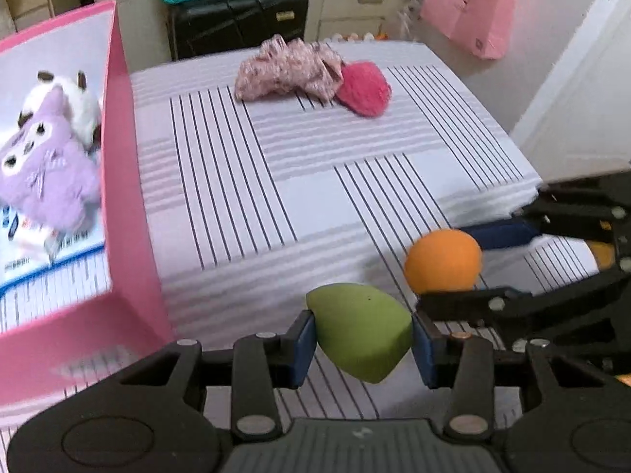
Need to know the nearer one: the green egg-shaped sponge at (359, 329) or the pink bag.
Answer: the green egg-shaped sponge
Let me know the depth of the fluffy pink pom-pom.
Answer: 12.6in
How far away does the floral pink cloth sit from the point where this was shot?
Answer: 11.3in
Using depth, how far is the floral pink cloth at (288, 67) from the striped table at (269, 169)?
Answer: 3.7in
